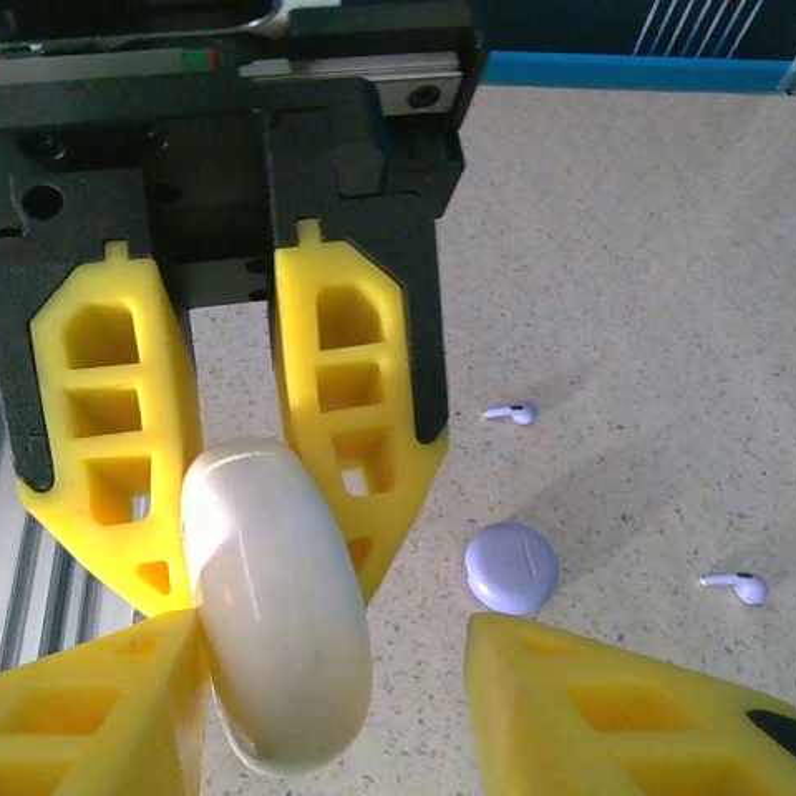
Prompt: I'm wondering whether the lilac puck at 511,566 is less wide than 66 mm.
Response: Yes.

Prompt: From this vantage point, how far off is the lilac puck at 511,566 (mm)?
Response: 337 mm.

